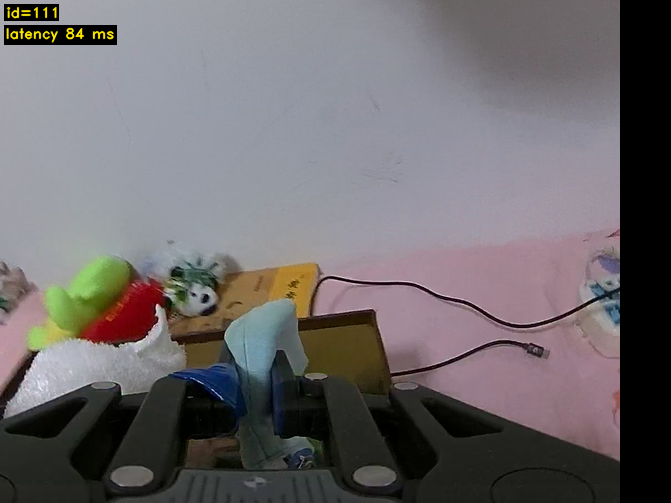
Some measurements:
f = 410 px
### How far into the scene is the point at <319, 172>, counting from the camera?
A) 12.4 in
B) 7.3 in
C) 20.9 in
C

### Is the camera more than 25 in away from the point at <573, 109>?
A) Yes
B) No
B

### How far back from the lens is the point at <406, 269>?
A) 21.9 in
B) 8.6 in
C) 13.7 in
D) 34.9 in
A

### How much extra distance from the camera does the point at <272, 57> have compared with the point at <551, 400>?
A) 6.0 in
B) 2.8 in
A

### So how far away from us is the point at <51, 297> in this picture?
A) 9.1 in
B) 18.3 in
B

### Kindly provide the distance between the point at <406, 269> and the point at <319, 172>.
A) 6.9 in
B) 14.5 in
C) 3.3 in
A

